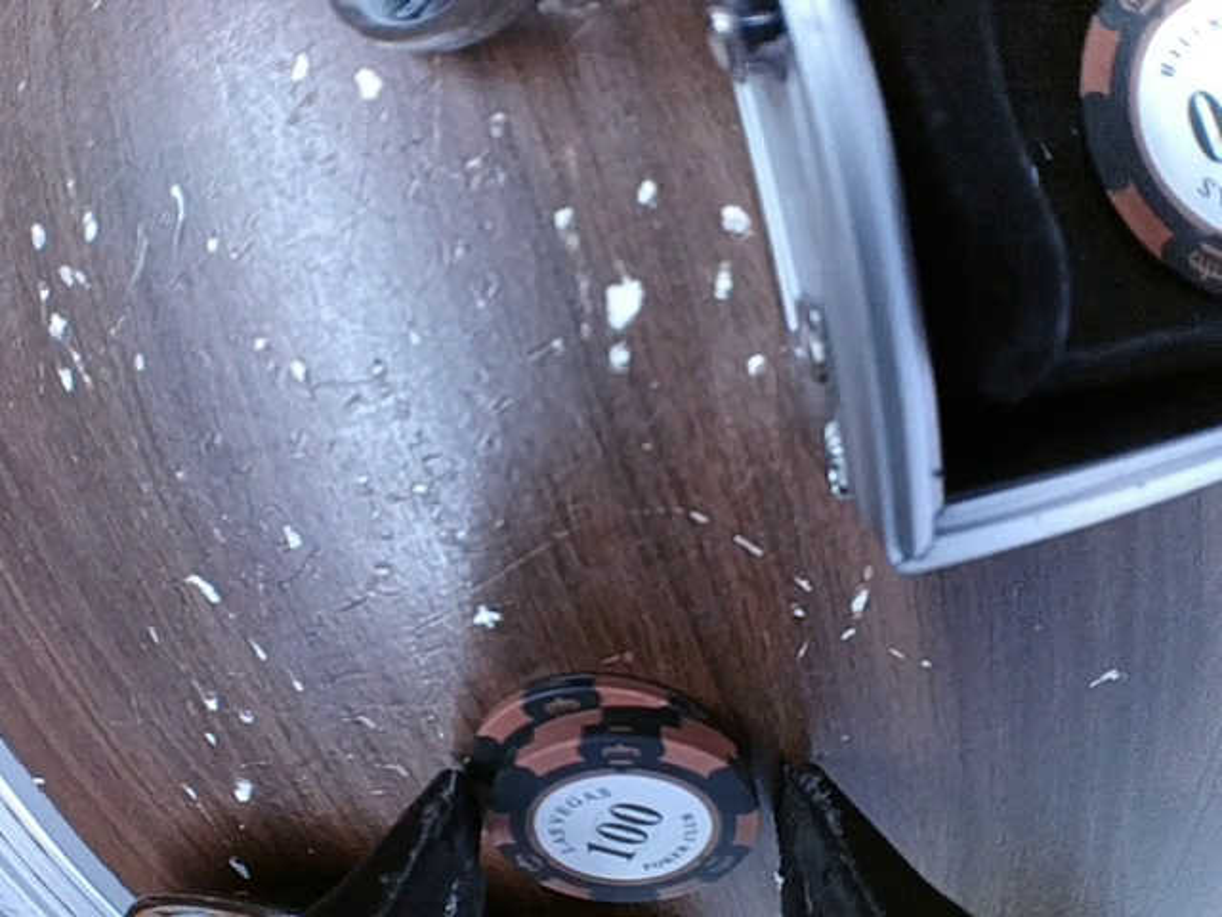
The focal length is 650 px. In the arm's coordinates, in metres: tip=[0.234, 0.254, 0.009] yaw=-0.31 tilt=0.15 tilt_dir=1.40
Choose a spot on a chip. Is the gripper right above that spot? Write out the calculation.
Chip: pixel (625, 803)
Spot straight below the gripper: (630, 801)
Error right in the picture ≈ -0.001 m
Error up in the picture ≈ 0.009 m
Picture right, in the arm's axes = (cos(yaw), sin(yaw)) = (cos(-0.31), sin(-0.31)) = (0.952, -0.305)
Picture up, in the arm's axes = (-sin(yaw), cos(yaw)) = (0.305, 0.952)
Move = error right × picture right + error up × picture up = -0.001 × (0.952, -0.305) + 0.009 × (0.305, 0.952) = (0.002, 0.009) m
Target = tip + move = (0.234, 0.254) + (0.002, 0.009) = (0.236, 0.263) m
Length of the move = √(0.002² + 0.009²) = 0.009 m
Lined up (within 0.02 m)? 0.009 < 0.02, so yes
